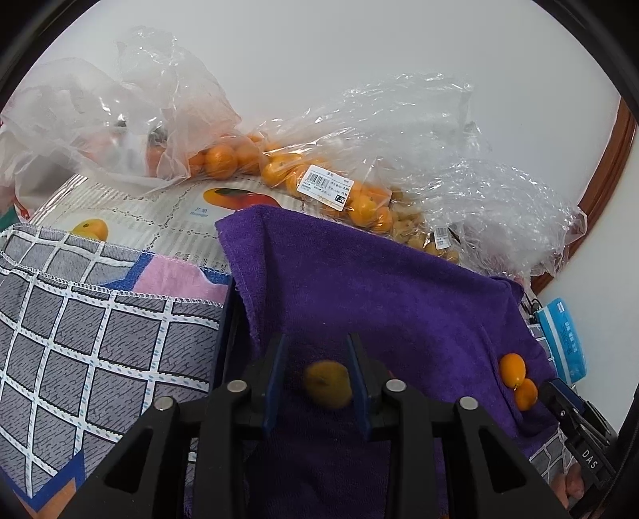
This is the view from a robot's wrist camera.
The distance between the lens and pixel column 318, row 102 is 9.6in.
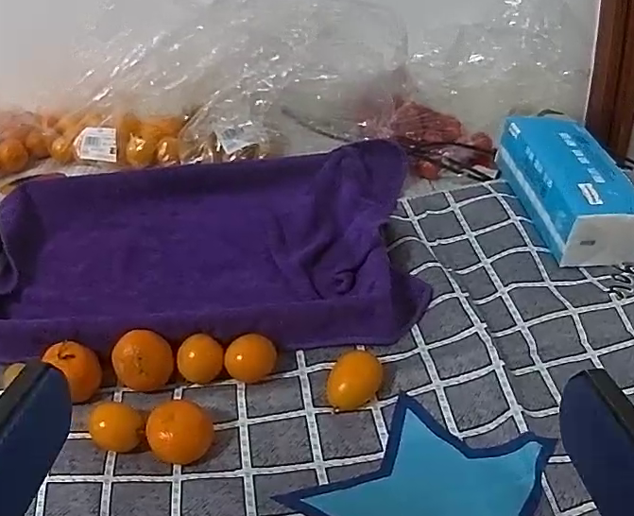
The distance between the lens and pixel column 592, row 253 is 17.6in.
